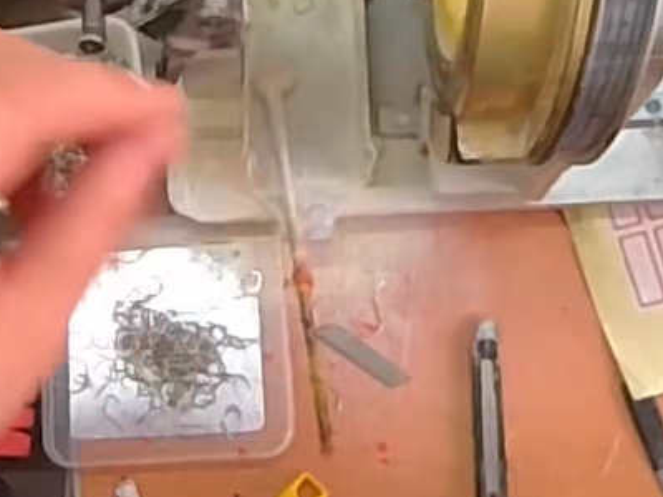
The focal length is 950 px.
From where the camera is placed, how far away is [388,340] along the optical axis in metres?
0.42

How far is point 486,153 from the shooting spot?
0.30m

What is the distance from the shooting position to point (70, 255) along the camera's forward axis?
0.678 feet

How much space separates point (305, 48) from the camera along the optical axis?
16.85 inches

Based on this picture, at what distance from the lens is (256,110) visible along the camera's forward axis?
413mm

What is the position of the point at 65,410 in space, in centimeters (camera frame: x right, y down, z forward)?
(-11.5, 7.0, 40.0)

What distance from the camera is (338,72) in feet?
1.41

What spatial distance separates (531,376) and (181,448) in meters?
0.15

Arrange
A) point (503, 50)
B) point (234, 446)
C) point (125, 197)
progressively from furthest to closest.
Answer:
point (234, 446), point (503, 50), point (125, 197)

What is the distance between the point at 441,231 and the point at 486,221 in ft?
0.06

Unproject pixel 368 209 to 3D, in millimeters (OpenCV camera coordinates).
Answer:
(15, -16, 415)

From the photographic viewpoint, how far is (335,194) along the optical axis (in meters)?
0.41

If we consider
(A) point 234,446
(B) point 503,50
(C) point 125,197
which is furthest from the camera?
(A) point 234,446

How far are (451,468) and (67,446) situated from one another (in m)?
0.16

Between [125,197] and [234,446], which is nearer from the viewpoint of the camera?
[125,197]

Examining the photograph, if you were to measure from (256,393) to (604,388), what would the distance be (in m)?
0.14

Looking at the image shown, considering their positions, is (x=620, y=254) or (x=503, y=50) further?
(x=620, y=254)

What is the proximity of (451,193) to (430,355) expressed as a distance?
70 mm

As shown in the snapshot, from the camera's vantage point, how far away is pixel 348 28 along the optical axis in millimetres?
435

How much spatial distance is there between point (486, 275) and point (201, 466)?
147 mm

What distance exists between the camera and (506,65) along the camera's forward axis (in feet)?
0.91

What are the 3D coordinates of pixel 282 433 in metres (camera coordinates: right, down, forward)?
(-0.021, 0.079, 0.403)
